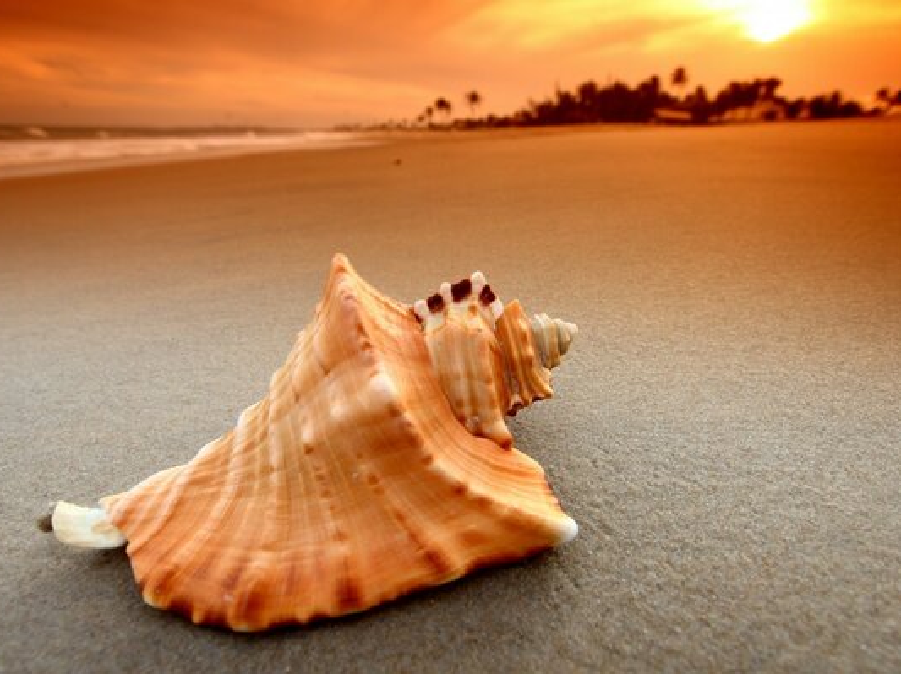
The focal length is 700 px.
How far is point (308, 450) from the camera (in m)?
0.153
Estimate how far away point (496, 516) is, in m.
0.150
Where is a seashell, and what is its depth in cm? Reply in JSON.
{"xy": [350, 468], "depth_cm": 15.1}
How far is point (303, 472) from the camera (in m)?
0.153
